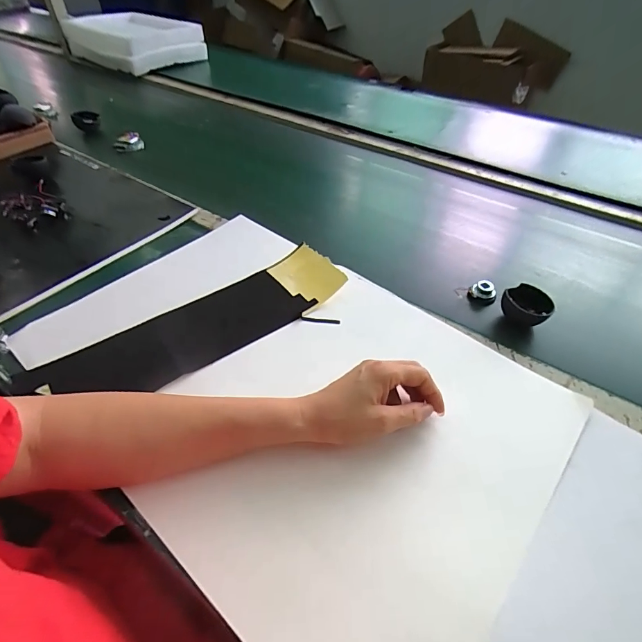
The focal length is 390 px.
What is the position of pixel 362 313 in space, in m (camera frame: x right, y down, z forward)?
(0.053, -0.009, 0.503)

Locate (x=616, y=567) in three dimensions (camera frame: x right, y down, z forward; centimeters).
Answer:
(23.5, 19.6, 31.4)

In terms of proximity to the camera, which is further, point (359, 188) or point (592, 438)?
point (359, 188)

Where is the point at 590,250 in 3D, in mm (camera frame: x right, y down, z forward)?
(434, -113, 636)

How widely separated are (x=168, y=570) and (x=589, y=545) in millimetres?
381

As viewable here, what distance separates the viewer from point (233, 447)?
0.35 metres

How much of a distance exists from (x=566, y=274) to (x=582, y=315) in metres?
0.08

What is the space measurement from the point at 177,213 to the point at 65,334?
10.41 inches

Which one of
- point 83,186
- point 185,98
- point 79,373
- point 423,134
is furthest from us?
point 185,98

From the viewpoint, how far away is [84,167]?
0.82 m

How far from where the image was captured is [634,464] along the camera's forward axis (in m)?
0.37

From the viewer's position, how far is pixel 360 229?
74.6 cm

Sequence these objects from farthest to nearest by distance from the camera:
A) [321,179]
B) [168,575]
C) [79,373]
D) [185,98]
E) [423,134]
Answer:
[185,98] → [423,134] → [321,179] → [79,373] → [168,575]

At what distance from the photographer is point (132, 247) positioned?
62.1 cm

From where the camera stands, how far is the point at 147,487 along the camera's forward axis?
351 millimetres

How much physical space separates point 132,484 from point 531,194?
32.18 inches

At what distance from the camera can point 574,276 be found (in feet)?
1.92

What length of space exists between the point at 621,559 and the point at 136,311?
2.089ft

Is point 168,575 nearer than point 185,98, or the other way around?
point 168,575

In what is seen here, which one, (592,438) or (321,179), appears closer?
(592,438)

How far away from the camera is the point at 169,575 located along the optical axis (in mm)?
385

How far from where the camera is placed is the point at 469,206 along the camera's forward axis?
0.72 meters

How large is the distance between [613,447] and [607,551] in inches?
3.98
